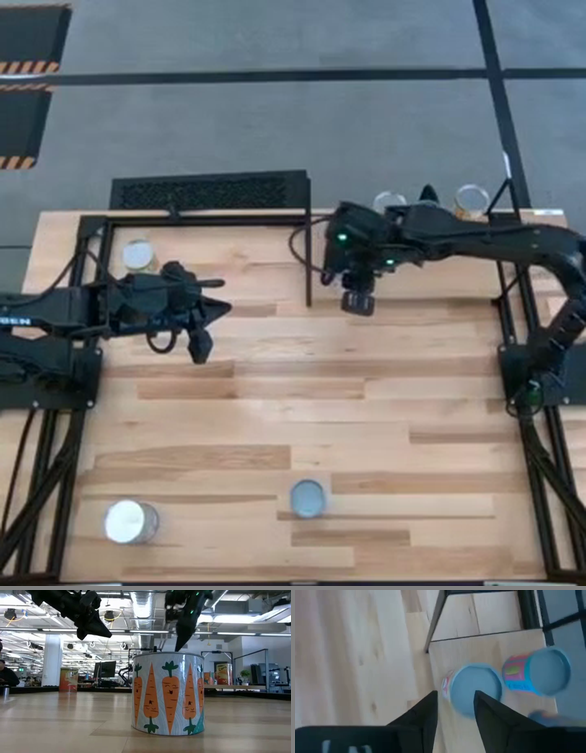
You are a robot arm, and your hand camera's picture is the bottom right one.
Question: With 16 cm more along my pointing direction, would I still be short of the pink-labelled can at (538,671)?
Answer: No.

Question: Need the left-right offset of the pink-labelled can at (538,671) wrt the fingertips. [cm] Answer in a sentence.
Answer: The lateral move that lines the hand up with the pink-labelled can at (538,671) is 10.8 cm right.

